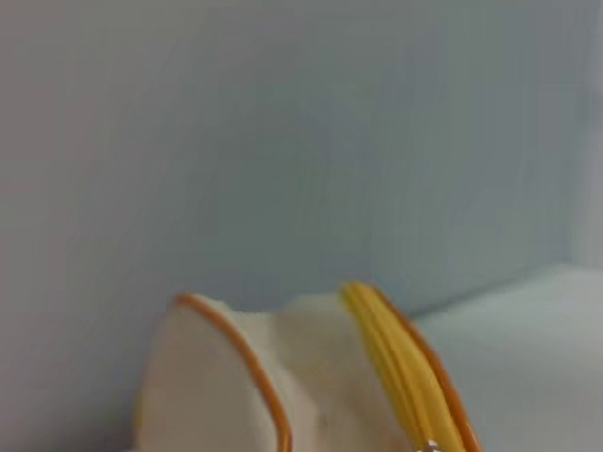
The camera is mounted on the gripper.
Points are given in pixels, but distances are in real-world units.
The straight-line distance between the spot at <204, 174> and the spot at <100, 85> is 9.4 centimetres.
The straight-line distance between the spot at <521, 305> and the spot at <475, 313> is 6.1 centimetres.
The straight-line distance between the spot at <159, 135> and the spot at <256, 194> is 9.5 centimetres.
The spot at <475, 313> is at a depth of 71.7 centimetres.
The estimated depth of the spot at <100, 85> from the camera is 40.4 centimetres.
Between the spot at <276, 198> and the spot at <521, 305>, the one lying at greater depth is the spot at <521, 305>.
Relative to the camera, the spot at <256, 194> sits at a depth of 50.9 centimetres.
